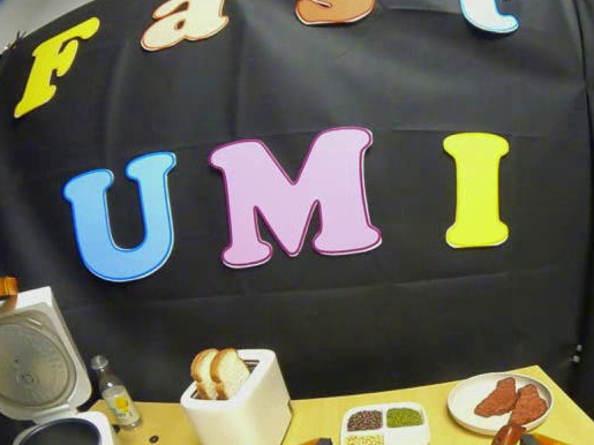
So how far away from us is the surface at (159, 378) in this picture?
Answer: 0.86 m
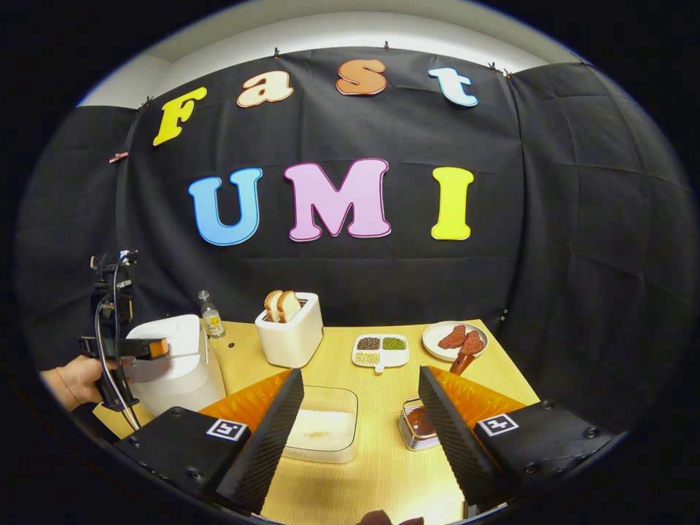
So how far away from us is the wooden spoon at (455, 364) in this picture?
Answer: 0.33 m
